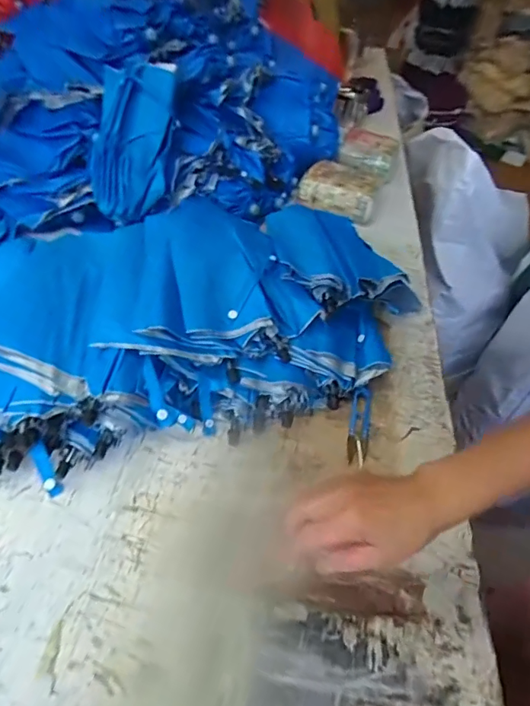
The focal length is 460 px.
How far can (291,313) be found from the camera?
635mm

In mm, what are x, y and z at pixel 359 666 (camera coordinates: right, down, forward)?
(89, 294, 429)

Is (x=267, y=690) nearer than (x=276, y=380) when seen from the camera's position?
Yes

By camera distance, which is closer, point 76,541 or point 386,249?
point 76,541

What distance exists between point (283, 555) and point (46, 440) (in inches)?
11.76

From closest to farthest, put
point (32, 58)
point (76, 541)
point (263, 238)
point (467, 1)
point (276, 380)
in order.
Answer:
point (76, 541) → point (276, 380) → point (263, 238) → point (32, 58) → point (467, 1)

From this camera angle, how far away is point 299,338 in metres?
0.62

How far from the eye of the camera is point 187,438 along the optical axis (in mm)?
574

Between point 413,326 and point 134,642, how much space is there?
557 mm

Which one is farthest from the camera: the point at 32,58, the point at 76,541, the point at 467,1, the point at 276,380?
the point at 467,1

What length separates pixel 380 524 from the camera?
0.37 metres

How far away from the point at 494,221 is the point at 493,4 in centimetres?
164.8

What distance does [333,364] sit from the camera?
2.022 ft

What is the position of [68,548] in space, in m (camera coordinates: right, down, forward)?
(-0.208, 0.208, 0.486)

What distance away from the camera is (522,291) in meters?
1.22

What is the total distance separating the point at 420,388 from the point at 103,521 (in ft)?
1.45

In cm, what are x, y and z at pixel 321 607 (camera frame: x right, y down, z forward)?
(5.7, 25.7, 46.1)

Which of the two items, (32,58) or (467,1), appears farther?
(467,1)

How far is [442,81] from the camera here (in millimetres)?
2158

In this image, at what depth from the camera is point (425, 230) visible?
112.0 cm

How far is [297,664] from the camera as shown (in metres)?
0.43

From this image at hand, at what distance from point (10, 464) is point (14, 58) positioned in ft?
2.48

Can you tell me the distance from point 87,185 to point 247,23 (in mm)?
528
